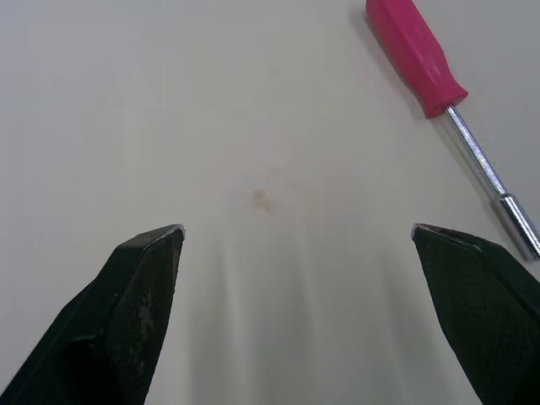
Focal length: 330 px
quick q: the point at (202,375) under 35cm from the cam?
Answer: yes
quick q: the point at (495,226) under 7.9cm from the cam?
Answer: no
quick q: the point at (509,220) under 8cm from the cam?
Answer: no
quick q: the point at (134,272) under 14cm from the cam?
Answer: yes
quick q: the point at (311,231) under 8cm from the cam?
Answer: no
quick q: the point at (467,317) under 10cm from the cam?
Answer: yes
